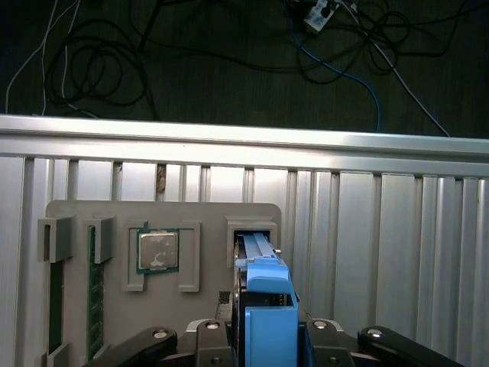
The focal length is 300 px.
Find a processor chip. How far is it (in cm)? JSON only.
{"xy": [157, 244], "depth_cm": 25.6}
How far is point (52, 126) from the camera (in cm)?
26.9
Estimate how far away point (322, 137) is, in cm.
27.8
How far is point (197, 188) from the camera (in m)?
0.274
